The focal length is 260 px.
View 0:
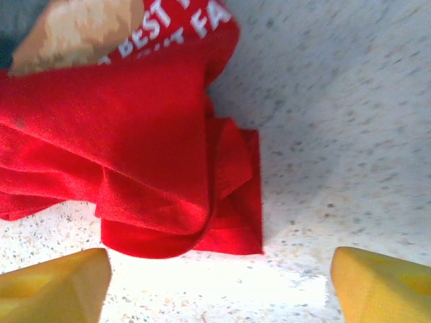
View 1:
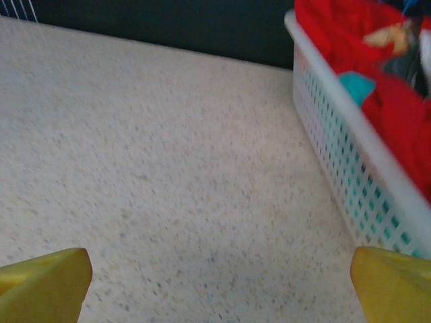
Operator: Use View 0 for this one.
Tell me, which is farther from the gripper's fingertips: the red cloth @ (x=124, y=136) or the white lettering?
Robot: the white lettering
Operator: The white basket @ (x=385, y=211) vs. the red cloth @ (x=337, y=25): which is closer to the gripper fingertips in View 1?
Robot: the white basket
